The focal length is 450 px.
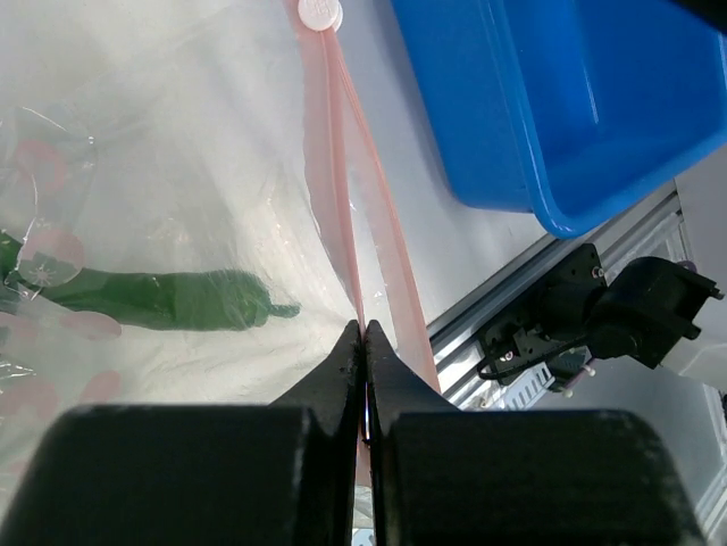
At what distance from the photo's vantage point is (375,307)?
0.386 m

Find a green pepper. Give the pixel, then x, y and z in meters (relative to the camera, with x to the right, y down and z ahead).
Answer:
(159, 298), at (-0.143, 0.015, 0.305)

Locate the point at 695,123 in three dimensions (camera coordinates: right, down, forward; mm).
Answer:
(337, -157, 452)

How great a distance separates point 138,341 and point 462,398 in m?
0.304

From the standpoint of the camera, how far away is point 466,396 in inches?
17.74

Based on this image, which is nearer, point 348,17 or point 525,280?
point 348,17

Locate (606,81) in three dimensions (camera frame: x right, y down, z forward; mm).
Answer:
(278, -227, 511)

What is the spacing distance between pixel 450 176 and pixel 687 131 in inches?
10.14

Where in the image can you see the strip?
[341, 192]

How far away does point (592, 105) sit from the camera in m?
0.527

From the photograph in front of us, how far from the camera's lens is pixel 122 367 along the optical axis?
29.6 cm

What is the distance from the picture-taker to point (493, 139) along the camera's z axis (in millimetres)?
338

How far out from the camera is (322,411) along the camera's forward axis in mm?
77

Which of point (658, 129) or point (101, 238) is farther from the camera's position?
point (658, 129)

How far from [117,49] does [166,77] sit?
32mm

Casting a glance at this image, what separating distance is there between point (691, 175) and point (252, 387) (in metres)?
0.640

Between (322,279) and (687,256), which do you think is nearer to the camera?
(322,279)

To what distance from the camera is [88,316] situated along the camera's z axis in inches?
11.19

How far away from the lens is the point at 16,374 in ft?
0.876
